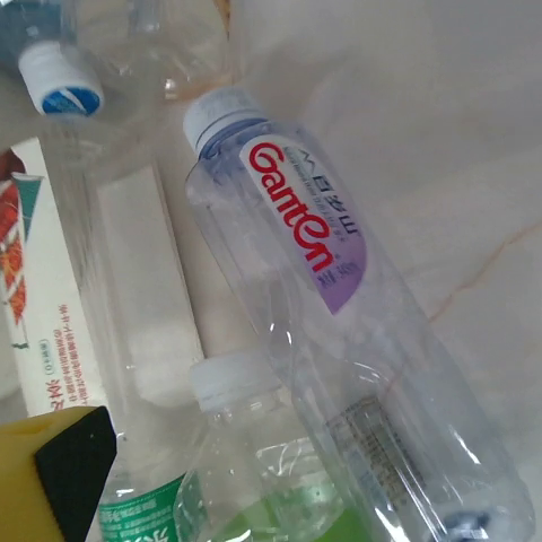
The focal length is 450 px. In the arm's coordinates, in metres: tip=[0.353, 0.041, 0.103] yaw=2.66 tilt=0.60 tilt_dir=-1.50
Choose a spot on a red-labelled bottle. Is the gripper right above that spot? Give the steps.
Red-labelled bottle: at (325, 316)
Going straight down, the gripper lands at: (404, 362)
Error right in the picture ≈ -0.016 m
Error up in the picture ≈ 0.021 m
Picture right, in the arm's axes = (cos(yaw), sin(yaw)) = (cos(2.66), sin(2.66)) = (-0.886, 0.463)
Picture up, in the arm's axes = (-sin(yaw), cos(yaw)) = (-0.463, -0.886)
Move = error right × picture right + error up × picture up = -0.016 × (-0.886, 0.463) + 0.021 × (-0.463, -0.886) = (0.004, -0.026) m
New position = tip + move = (0.353, 0.041) + (0.004, -0.026) = (0.357, 0.015) m
Distance to move = √(0.004² + (-0.026)²) = 0.026 m
Lined up (within 0.02 m)? 0.026 ≥ 0.02, so no
